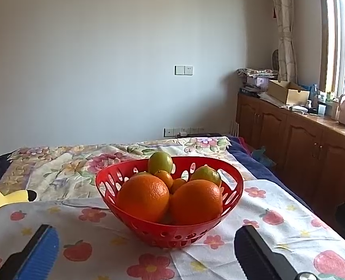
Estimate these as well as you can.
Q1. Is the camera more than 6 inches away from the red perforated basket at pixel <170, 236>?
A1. Yes

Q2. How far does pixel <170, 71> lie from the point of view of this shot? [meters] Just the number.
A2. 2.244

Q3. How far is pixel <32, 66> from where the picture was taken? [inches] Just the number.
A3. 74.1

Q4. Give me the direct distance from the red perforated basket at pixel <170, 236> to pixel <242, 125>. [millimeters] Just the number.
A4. 2266

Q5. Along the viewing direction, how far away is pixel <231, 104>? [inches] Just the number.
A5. 99.0

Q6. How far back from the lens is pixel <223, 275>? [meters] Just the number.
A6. 0.322

